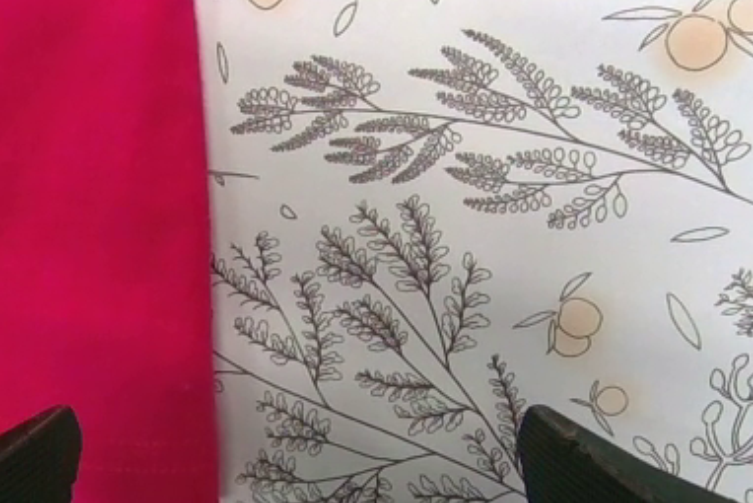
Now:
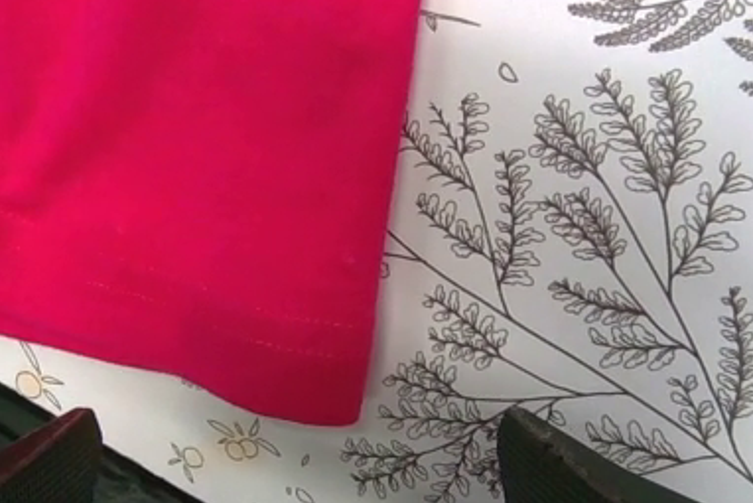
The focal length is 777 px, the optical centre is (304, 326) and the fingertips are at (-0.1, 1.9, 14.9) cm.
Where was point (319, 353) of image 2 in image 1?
[172, 468]
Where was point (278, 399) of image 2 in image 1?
out of view
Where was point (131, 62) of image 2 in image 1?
out of view
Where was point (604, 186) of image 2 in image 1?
[380, 291]
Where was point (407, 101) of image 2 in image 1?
[211, 244]
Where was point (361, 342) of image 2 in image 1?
[208, 451]
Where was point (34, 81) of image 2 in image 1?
out of view
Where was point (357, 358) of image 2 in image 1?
[207, 465]
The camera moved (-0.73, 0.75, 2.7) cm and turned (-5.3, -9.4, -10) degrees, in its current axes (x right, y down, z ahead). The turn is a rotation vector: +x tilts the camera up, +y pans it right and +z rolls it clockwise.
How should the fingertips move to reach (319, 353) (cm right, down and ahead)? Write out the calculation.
Match in image 1: (172, 468)
Lens distortion: small
Without the rotation = (172, 468) rotated by (5.3, 9.4, 10) degrees = (285, 380)
Shift in x = 285 - 319 = -34 px
Pixels from centre = 285 - 304 = -19 px
Depth = (focal length * move right - pixels from centre * move ahead) / shift = (777 * (-0.73) - (-19) * 2.7) / (-34) = (-567.21 - (-51.3)) / (-34) = -515.91 / (-34) = 15.2 cm
Right of the camera = (x - centre x) * depth / focal length = (319 - 304) * 15.2 / 777 = 0.3 cm
Down from the camera = (y - centre y) * depth / focal length = (353 - 326) * 15.2 / 777 = 0.5 cm
From the fingertips = (right, down, depth) - fingertips = (0.3, 0.5, 15.2) - (-0.1, 1.9, 14.9) = (0.4, -1.4, 0.3) cm
Between the fingers? maybe
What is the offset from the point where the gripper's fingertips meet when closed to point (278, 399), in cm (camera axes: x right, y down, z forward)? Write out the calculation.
Match in image 1: out of view, so can't triangulate
Depth by eye ≈ 17.7 cm
Right of the camera = (x - centre x) * depth / focal length = (278 - 304) * 17.7 / 777 = -0.6 cm
Down from the camera = (y - centre y) * depth / focal length = (399 - 326) * 17.7 / 777 = 1.7 cm
From the fingertips = (right, down, depth) - fingertips = (-0.6, 1.7, 17.7) - (-0.1, 1.9, 14.9) = (-0.5, -0.2, 2.8) cm
Between the fingers? no
